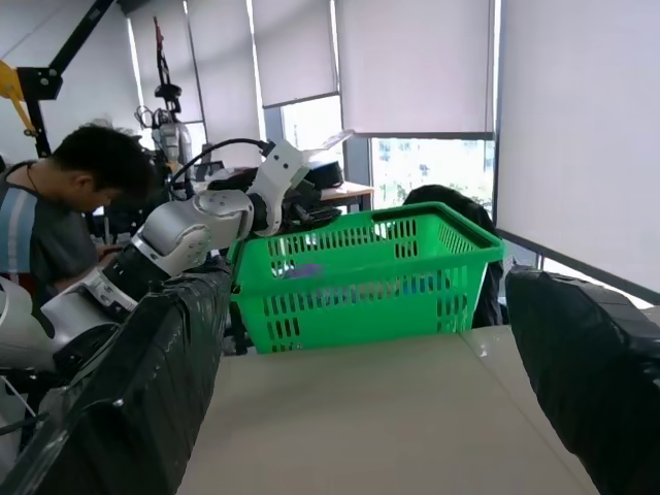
Order the person at x=63, y=205 and pixel x=127, y=352 by distance to the camera: which is closest?
(A) the person at x=63, y=205
(B) pixel x=127, y=352

(B) pixel x=127, y=352

In this picture, how far from the camera is pixel x=564, y=411?
(A) 7.6 centimeters
(B) 16.0 centimeters
(C) 33.5 centimeters

(A) 7.6 centimeters

How much is the distance from pixel x=564, y=411 to the person at x=63, y=205?
(A) 114.7 centimeters
(B) 490.4 centimeters
(C) 237.1 centimeters
(D) 1014.1 centimeters

(A) 114.7 centimeters

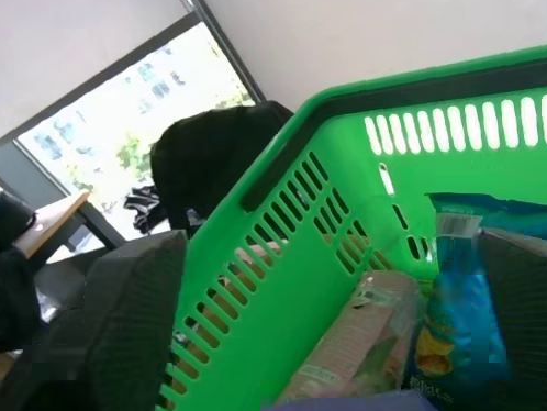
Order the patterned pack at x=356, y=342 and the blue snack bag at x=461, y=333 by distance to the camera: which is closest?
(A) the blue snack bag
(B) the patterned pack

(A) the blue snack bag

In this picture, how far from the camera is pixel x=154, y=240?
(A) 5.2 centimeters
(B) 9.5 centimeters

(B) 9.5 centimeters

How much is the distance from the patterned pack at x=356, y=342 to the blue snack bag at x=461, y=333?
(A) 7.8 centimeters
(B) 3.7 centimeters
(C) 16.3 centimeters

(A) 7.8 centimeters

